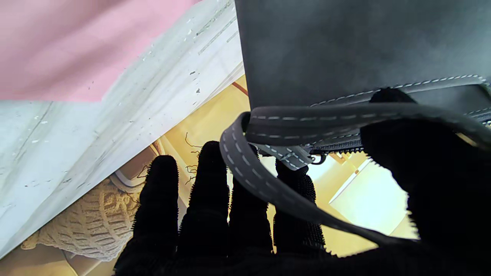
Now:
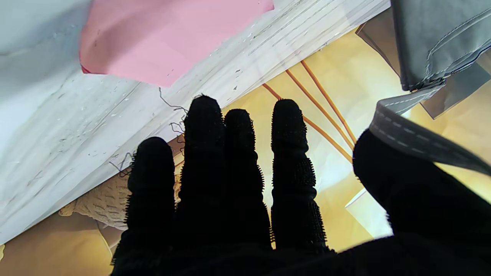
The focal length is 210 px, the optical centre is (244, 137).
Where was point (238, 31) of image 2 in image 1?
[170, 29]
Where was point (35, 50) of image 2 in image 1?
out of view
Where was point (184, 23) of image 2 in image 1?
[81, 25]
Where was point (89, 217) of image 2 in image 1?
[55, 247]
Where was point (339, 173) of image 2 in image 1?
[320, 168]
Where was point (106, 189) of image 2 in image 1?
[71, 214]
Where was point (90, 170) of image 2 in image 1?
[39, 200]
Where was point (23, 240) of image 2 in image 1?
out of view
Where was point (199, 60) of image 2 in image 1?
[130, 67]
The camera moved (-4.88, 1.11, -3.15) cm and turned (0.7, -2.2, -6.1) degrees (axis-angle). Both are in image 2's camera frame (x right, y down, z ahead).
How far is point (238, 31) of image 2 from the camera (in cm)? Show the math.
Match in image 1: (170, 29)
Lens distortion: small
Without the rotation = (170, 29) rotated by (-0.7, 2.2, 6.1) degrees = (191, 27)
Shift in x = 191 − 238 = -47 px
Pixels from centre = 191 − 244 = -53 px
Depth = (focal length × move right − pixels from centre × move ahead) ÷ shift = (210 × (-4.88) − (-53) × (-3.15)) ÷ (-47) = (-1024.8 − 166.95) ÷ (-47) = -1191.75 ÷ (-47) = 25.4 cm
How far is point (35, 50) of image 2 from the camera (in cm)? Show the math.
Match in image 1: out of view, so can't triangulate
Depth by eye ≈ 12.6 cm
